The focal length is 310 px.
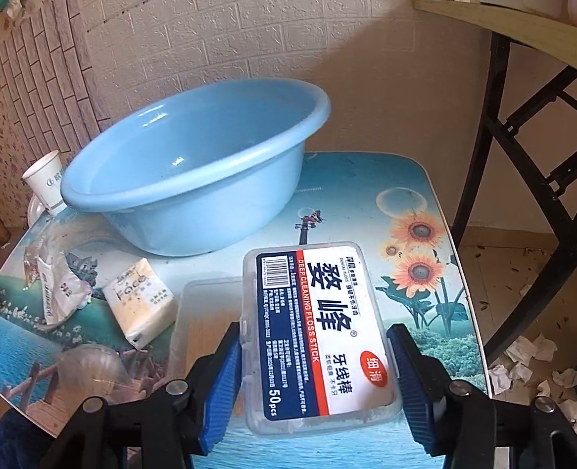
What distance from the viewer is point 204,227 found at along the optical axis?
213 millimetres

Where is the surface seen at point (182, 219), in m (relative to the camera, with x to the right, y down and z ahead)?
(-0.073, -0.011, 0.201)

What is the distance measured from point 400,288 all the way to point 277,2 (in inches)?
25.55

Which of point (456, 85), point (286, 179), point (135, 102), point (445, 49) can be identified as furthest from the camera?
point (135, 102)

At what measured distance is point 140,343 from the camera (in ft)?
0.606

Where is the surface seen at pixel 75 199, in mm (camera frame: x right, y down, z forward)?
(-147, -26, 170)

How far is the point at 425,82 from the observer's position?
0.585 metres

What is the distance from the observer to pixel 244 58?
0.635 meters

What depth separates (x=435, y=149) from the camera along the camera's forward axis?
2.279ft

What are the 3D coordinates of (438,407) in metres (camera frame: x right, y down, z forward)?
(0.038, 0.045, 0.062)

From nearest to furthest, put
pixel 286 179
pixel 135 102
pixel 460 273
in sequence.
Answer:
1. pixel 460 273
2. pixel 286 179
3. pixel 135 102

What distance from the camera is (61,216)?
36.1cm

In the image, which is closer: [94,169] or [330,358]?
[330,358]

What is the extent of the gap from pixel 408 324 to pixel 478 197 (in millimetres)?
780

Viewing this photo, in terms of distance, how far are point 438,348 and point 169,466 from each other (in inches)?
6.54

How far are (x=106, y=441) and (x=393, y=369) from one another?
3.58 inches

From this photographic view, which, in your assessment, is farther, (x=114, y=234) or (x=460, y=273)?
(x=114, y=234)

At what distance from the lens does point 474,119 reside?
1.994ft

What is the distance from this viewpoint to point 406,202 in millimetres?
268

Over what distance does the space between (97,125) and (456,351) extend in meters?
1.100

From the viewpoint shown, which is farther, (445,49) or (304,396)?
(445,49)

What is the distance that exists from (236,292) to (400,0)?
65.2 cm

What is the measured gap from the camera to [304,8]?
1.728ft
